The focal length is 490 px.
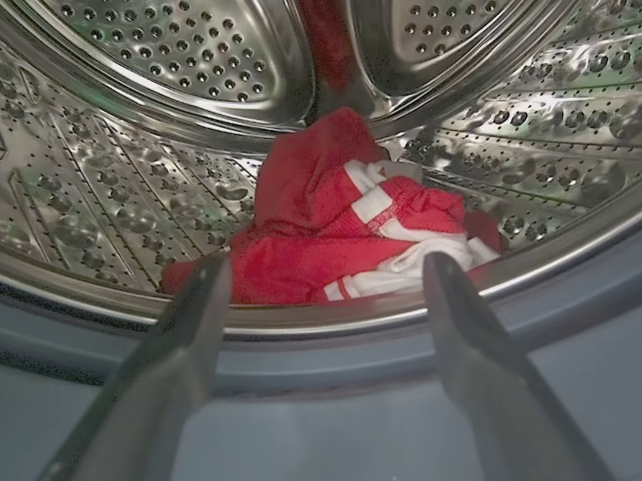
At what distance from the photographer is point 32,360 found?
0.521ft

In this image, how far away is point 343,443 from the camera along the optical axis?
17.6 cm

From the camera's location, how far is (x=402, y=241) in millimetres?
252

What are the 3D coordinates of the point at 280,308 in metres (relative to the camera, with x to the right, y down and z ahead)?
(-0.019, 0.032, 0.230)

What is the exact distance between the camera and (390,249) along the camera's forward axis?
9.90 inches

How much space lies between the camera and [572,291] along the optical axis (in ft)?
0.627

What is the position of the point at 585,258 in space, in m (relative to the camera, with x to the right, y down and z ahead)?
(0.109, 0.008, 0.198)

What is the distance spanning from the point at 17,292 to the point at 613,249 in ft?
0.722

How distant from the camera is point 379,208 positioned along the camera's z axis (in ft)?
0.847

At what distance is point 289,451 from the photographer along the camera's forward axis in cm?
17.2

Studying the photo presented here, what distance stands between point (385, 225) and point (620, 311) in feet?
0.382

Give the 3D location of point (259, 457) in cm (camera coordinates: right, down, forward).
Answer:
(-2.1, 7.4, 16.8)

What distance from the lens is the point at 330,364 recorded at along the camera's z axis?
20.3 centimetres

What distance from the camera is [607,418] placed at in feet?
0.502
